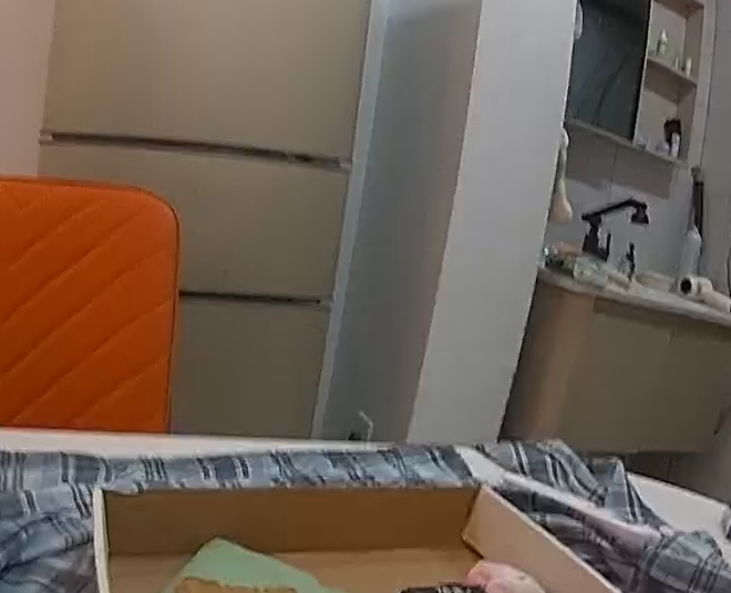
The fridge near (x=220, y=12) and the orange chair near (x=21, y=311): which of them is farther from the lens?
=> the fridge
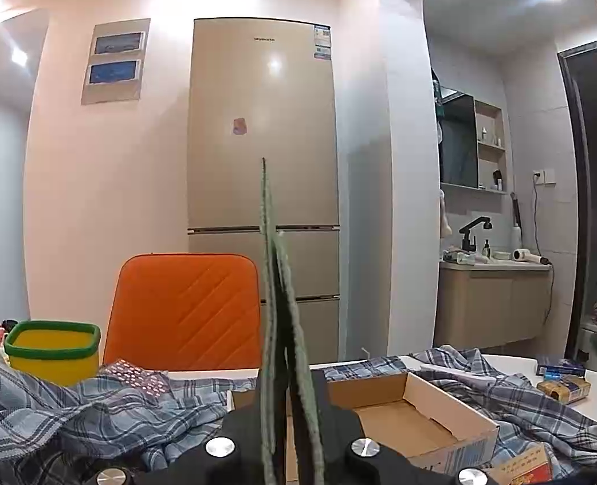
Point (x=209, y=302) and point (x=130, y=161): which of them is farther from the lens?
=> point (x=130, y=161)
